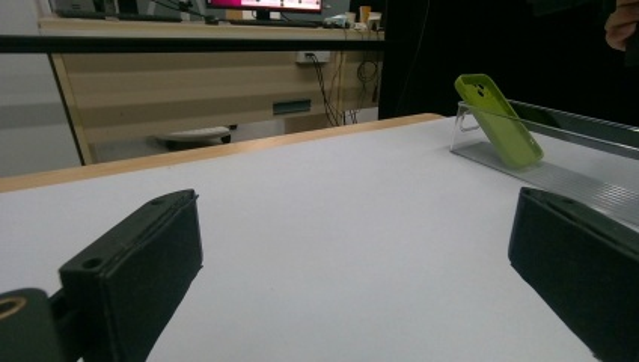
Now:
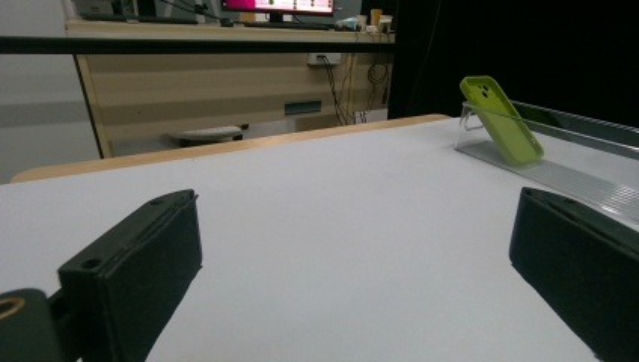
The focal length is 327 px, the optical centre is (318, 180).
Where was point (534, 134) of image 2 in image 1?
[532, 135]
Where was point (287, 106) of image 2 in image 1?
[275, 105]
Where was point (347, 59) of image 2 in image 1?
[336, 57]
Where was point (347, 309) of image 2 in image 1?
[339, 348]
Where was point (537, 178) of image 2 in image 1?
[537, 182]
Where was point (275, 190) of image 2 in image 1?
[258, 202]
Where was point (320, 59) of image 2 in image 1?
[308, 57]
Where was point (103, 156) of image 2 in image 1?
[83, 161]
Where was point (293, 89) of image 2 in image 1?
[281, 88]
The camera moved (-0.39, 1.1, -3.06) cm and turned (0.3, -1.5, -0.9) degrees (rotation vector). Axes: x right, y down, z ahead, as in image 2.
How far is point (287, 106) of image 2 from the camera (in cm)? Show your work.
In image 1: (275, 105)
Lens distortion: small
With the camera's turn undone = (275, 105) rotated by (-0.3, 1.5, 0.9) degrees = (285, 106)
Parallax in x = 285 - 287 = -2 px, too small to triangulate
Estimated depth ≈ 162.3 cm
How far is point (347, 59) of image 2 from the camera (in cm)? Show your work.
In image 1: (336, 57)
Lens distortion: small
With the camera's turn undone = (336, 57) rotated by (-0.3, 1.5, 0.9) degrees = (346, 59)
Parallax in x = 346 - 347 = -1 px, too small to triangulate
Estimated depth ≈ 165.0 cm
